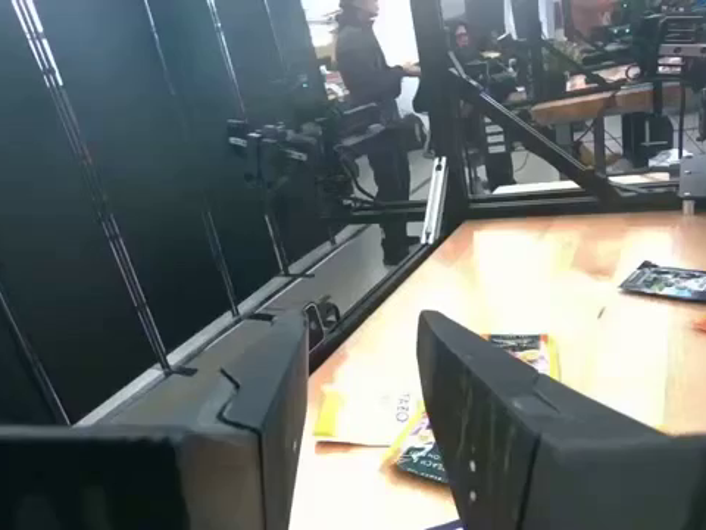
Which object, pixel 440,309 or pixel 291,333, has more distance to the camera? Pixel 440,309, it's more distant.
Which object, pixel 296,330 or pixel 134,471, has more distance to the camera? Pixel 296,330, it's more distant.
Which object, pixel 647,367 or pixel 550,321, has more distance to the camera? Pixel 550,321, it's more distant.
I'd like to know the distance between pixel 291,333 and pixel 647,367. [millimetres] It's about 375 mm.
